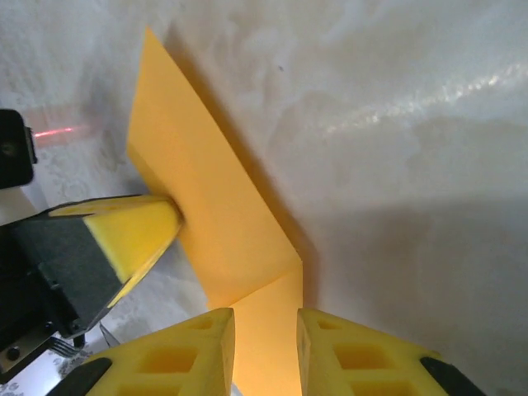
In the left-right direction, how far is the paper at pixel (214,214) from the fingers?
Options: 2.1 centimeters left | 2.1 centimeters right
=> 2.1 centimeters left
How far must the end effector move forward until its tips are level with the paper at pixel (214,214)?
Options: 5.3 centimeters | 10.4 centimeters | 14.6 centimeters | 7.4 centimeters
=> 5.3 centimeters
